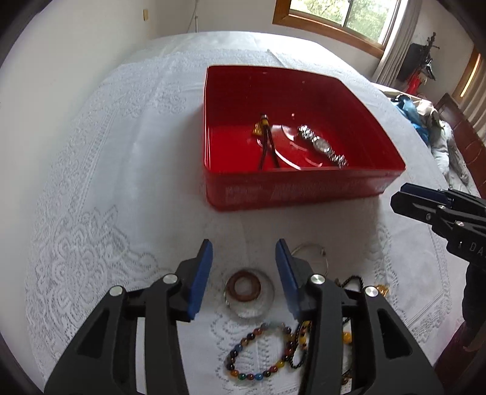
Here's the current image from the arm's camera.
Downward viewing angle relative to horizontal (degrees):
61
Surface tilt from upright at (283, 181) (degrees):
1
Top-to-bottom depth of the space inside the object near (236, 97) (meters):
0.065
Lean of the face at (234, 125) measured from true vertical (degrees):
89
